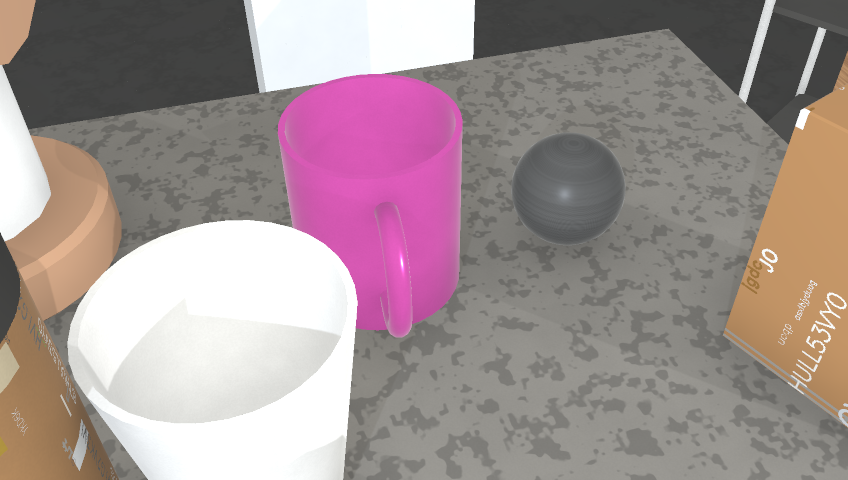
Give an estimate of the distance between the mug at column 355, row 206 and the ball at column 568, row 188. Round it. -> 11 cm
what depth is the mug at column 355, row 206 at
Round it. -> 34 cm
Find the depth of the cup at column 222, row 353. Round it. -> 32 cm
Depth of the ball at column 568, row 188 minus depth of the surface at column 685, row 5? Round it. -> -162 cm
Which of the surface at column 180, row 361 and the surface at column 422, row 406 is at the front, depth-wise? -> The surface at column 180, row 361
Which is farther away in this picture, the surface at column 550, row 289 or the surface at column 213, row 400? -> The surface at column 550, row 289
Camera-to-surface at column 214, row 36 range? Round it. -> 194 cm
